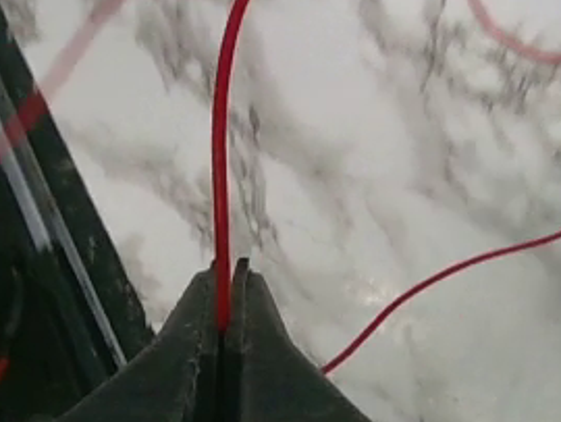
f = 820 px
### Quick one: depth of the point at (283, 242)? No need to be exact. Say it as you would aloud.
thirty-seven centimetres

### What depth would a depth sensor at the camera report for the point at (65, 25)? No need to be exact. Say it as you would aloud.
forty-nine centimetres

### Quick one: depth of the point at (239, 377)? No need to be exact. Say it as you would aloud.
ten centimetres

### Measure how much further back the point at (3, 194) is relative to the point at (478, 206). No need to be exact. Say it as you would aloud.
sixteen centimetres

### The point at (360, 260) is how far from the camera? No need to be exact. Say it as you would aloud.
thirty-four centimetres

